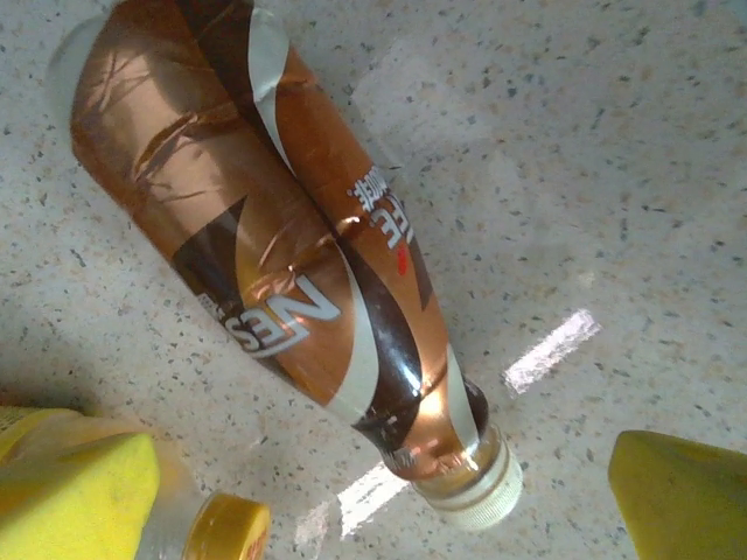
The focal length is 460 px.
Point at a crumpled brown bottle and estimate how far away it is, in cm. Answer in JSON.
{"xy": [269, 233], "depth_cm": 9.6}
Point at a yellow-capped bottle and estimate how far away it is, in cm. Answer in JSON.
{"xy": [228, 525], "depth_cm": 14.5}
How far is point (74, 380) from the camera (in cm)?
18.4
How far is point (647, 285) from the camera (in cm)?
14.6
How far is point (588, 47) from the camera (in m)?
0.132
